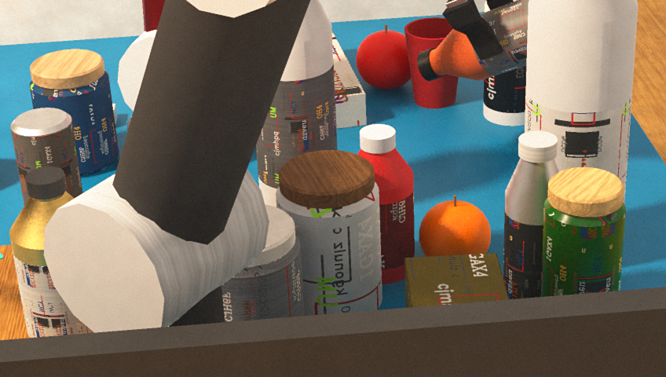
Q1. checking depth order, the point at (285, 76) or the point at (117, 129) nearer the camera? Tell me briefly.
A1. Closer: the point at (285, 76)

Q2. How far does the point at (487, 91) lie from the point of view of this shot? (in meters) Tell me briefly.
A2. Around 1.42 m.

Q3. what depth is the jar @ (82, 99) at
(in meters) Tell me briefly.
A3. Estimated at 1.31 m.

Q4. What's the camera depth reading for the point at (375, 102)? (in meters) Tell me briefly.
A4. It's about 1.48 m away.

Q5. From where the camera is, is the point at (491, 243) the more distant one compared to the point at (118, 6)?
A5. no

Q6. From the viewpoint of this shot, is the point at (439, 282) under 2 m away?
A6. yes

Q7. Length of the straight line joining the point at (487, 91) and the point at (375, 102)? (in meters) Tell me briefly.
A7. 0.14 m

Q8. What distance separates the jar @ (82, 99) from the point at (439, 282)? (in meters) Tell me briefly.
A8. My estimate is 0.48 m.

